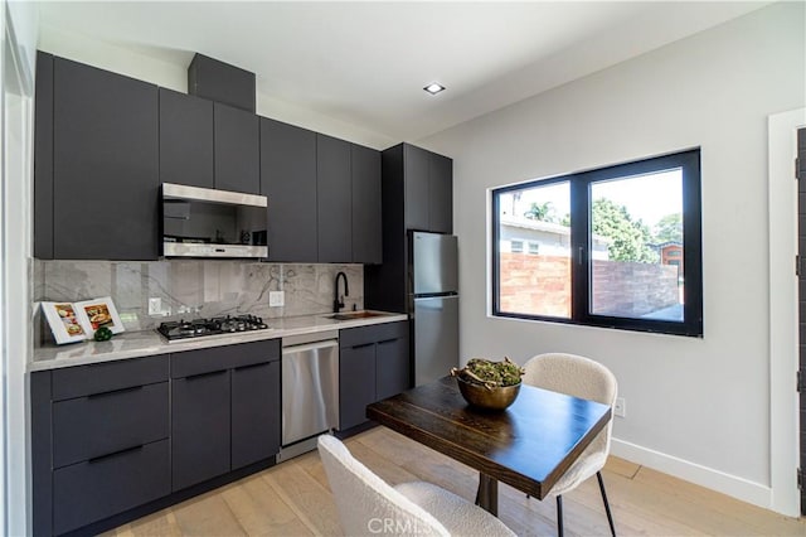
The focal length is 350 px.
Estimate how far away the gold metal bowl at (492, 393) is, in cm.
133.8
